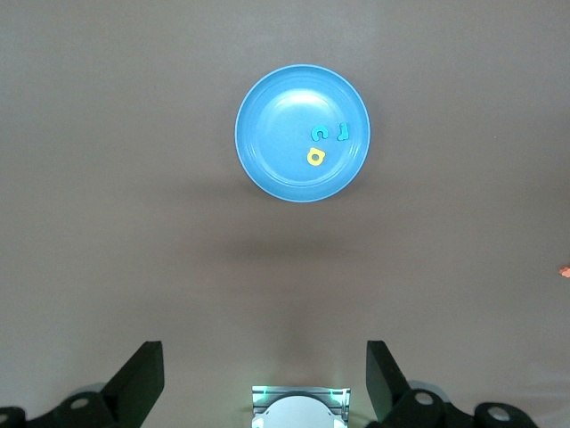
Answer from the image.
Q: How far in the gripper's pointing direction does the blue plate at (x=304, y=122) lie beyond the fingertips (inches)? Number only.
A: 14.5
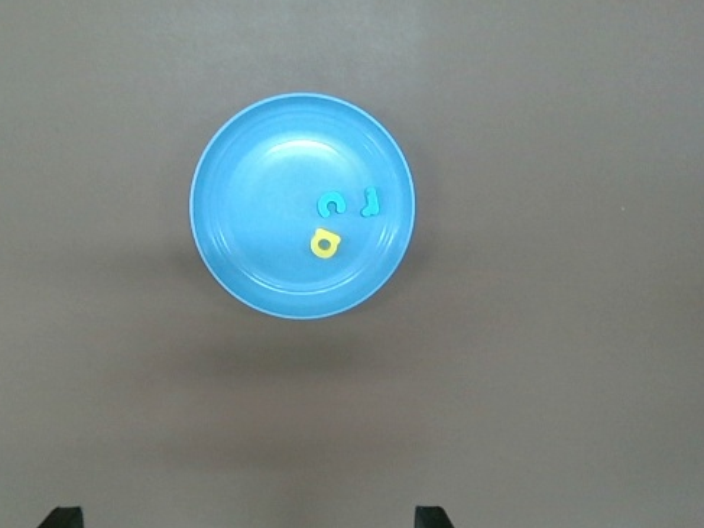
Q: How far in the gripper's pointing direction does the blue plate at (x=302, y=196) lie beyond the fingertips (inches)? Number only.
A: 14.0
